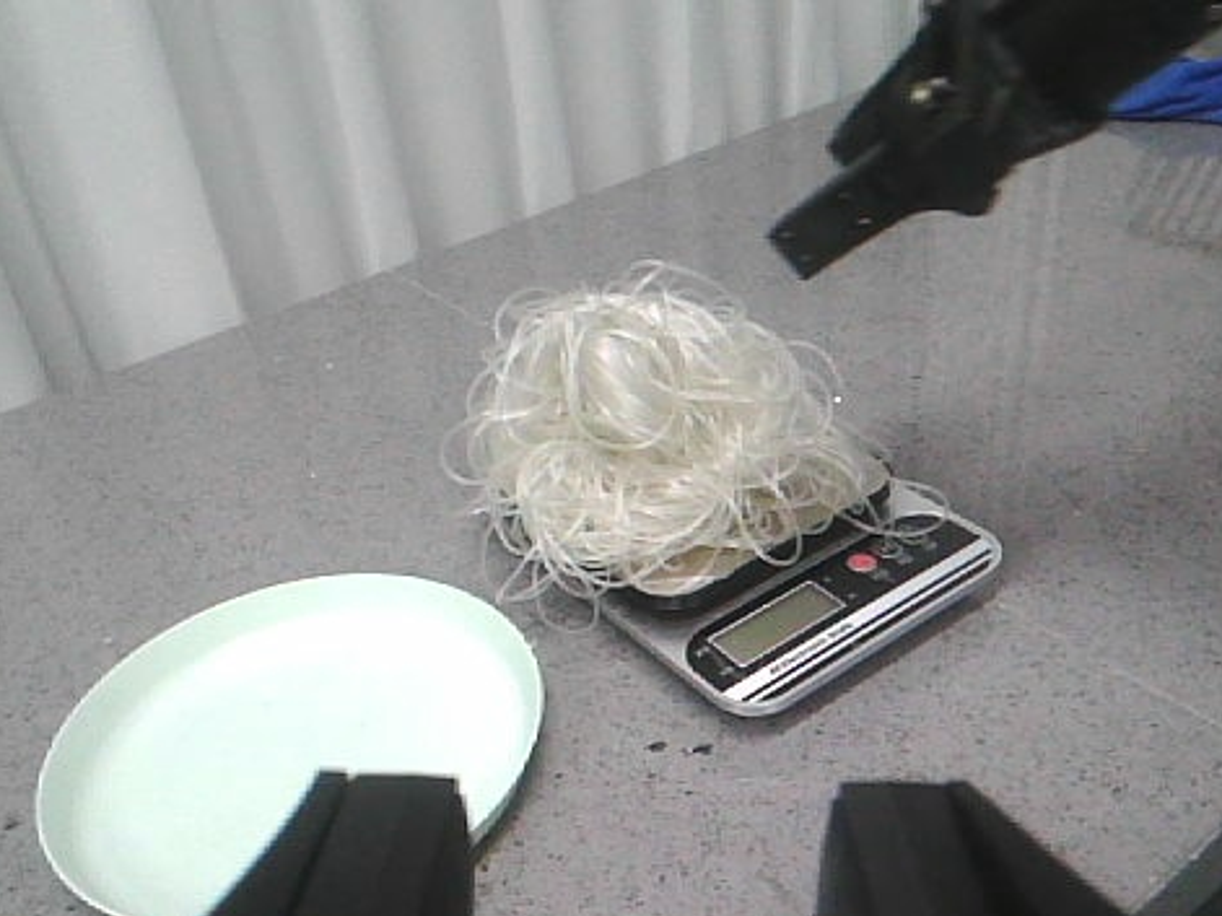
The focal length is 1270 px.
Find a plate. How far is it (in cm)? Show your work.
Position in the image: (180, 764)
Edge pixels: (38, 819), (533, 662)
Size in the image = √((533 − 38)² + (819 − 662)²) = 519 px
Physical size ≈ 18.1 cm
Distance = focal length × physical size / size in the image = 1270 × 18.1 / 519 = 44.3 cm
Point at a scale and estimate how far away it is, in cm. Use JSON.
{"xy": [769, 634], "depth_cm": 48.9}
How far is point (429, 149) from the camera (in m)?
0.860
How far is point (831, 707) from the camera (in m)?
0.484
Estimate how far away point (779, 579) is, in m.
0.517
